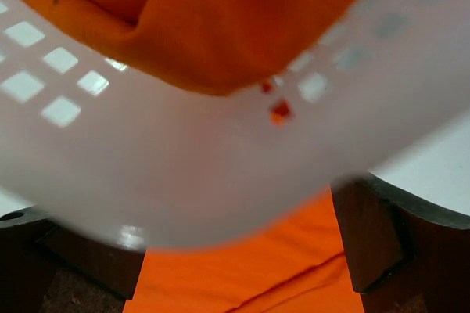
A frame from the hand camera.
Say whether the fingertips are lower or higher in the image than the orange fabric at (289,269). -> higher
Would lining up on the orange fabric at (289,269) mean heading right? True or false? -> true
